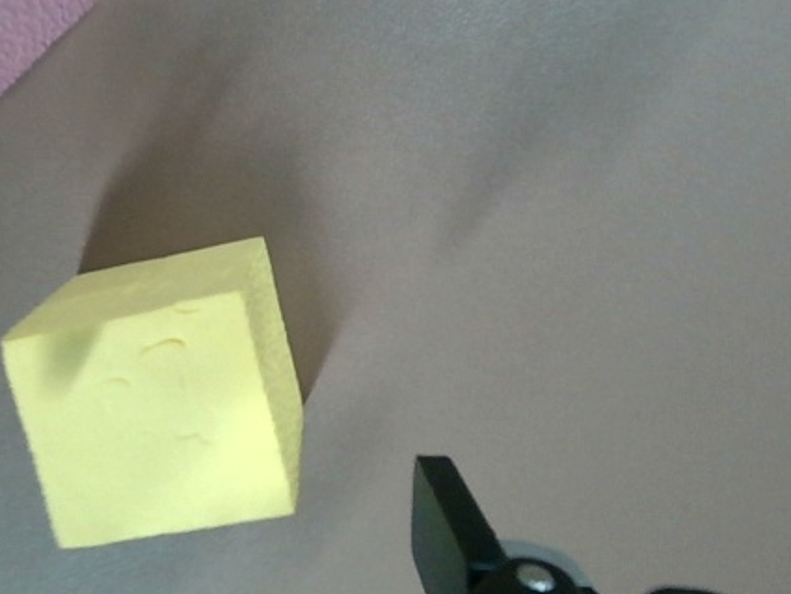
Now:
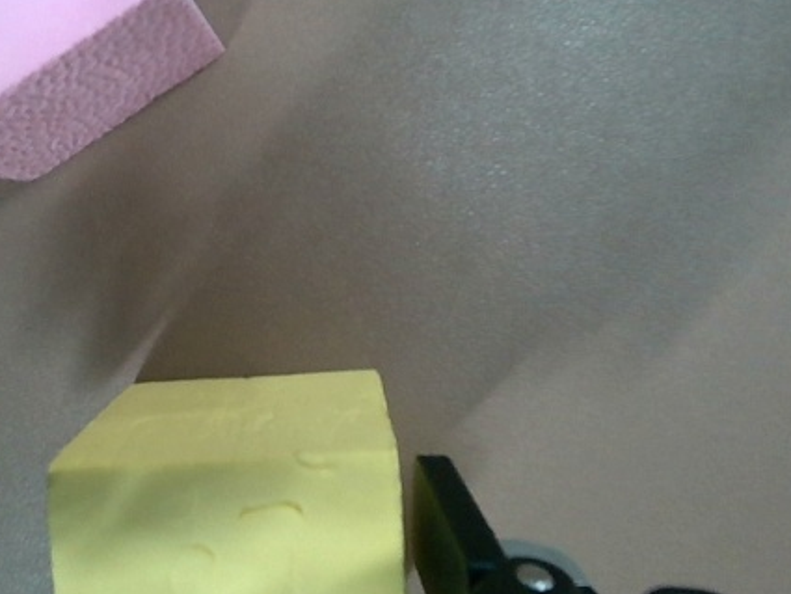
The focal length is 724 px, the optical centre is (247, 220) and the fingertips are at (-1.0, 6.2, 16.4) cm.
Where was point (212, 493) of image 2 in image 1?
[120, 341]
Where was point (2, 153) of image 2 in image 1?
out of view
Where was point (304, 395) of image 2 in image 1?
[199, 264]
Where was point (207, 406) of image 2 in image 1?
[125, 283]
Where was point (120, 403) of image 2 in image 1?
[62, 291]
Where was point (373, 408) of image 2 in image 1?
[243, 265]
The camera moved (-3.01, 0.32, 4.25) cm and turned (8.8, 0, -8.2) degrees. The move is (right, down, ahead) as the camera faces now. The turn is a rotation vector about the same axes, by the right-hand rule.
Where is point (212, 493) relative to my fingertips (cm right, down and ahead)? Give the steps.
In image 1: (120, 341)
Lens distortion: small
Corrected for the turn = (120, 341) rotated by (-8.8, 0, 8.2) degrees = (91, 438)
Parallax in x = 91 − 212 = -121 px
Pixels from centre = 91 − 247 = -156 px
Depth = (focal length × move right − pixels from centre × move ahead) ÷ parallax = (724 × (-3.01) − (-156) × 4.25) ÷ (-121) = (-2179.24 − (-663)) ÷ (-121) = -1516.24 ÷ (-121) = 12.5 cm
Right of the camera = (x − centre x) × depth ÷ focal length = (212 − 247) × 12.5 ÷ 724 = -0.6 cm
Down from the camera = (y − centre y) × depth ÷ focal length = (493 − 220) × 12.5 ÷ 724 = 4.7 cm
Offset = (right, down, depth) − fingertips = (-0.6, 4.7, 12.5) − (-1.0, 6.2, 16.4) = (0.4, -1.5, -3.9) cm
Would the fingertips close on that exact spot? maybe
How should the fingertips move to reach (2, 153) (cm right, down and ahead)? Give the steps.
In image 1: out of view, so can't triangulate
Depth by eye ≈ 15.5 cm
Right of the camera = (x − centre x) × depth ÷ focal length = (2 − 247) × 15.5 ÷ 724 = -5.2 cm
Down from the camera = (y − centre y) × depth ÷ focal length = (153 − 220) × 15.5 ÷ 724 = -1.4 cm
Offset = (right, down, depth) − fingertips = (-5.2, -1.4, 15.5) − (-1.0, 6.2, 16.4) = (-4.2, -7.6, -0.9) cm
Would the fingertips close on that exact spot? no
